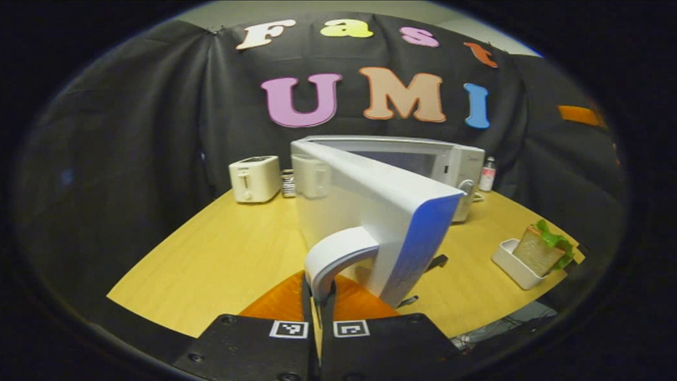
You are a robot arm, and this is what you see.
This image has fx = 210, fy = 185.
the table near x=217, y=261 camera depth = 12 in.
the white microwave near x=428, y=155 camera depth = 16 in.
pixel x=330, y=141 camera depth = 14 in.
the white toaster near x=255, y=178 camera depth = 23 in.
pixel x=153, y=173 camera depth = 19 in.
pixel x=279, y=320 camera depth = 3 in.
